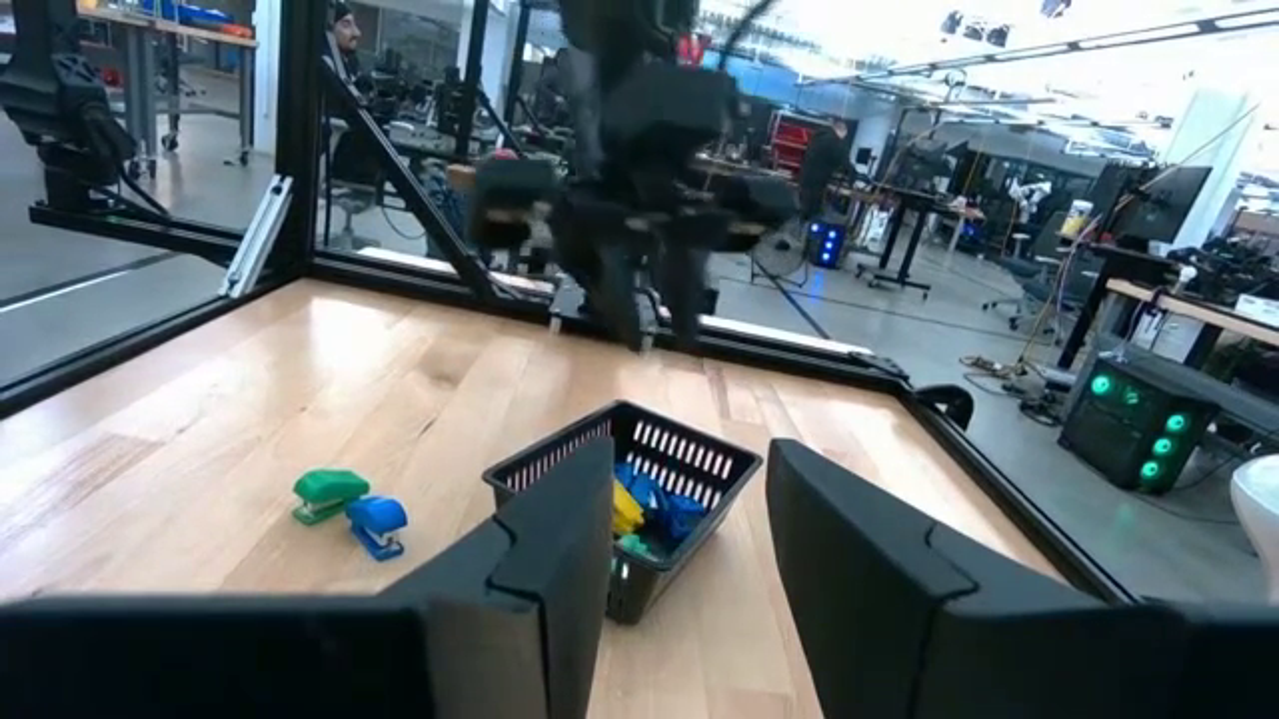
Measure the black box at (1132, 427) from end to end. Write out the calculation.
Actual size: about 48.0 cm
Edges: (1105, 474), (1163, 374)
Apparent size = sqrt((1163 - 1105)^2 + (474 - 374)^2) = 116 px
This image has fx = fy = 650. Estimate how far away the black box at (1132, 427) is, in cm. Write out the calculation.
Distance from the camera = focal length * actual size / apparent size = 650 * 48.0 / 116 = 269.0 cm
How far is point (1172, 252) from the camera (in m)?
3.196
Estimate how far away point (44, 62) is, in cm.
65.6
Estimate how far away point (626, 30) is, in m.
0.338
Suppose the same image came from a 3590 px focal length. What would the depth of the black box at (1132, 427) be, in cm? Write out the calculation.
Distance from the camera = focal length * actual size / apparent size = 3590 * 48.0 / 116 = 1485.5 cm
